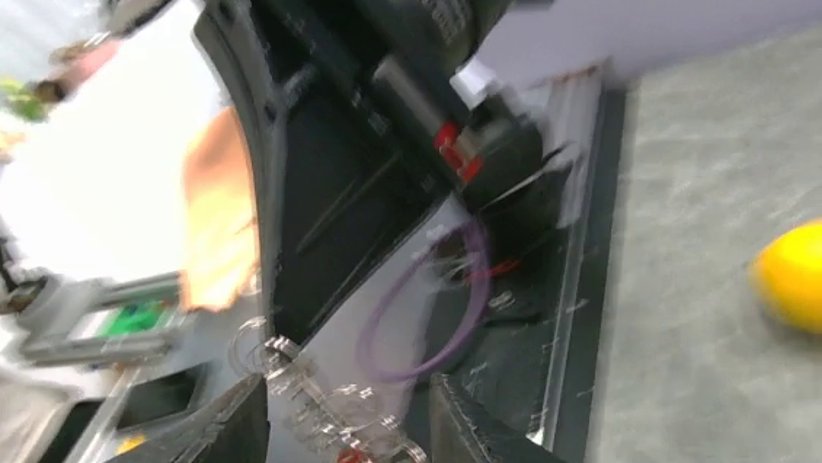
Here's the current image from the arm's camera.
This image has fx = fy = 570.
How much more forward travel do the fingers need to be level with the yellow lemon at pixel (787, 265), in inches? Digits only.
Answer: 6.5
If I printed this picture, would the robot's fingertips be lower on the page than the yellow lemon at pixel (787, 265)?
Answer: yes
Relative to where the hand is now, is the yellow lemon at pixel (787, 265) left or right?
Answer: right
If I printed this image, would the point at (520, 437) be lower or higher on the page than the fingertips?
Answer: lower
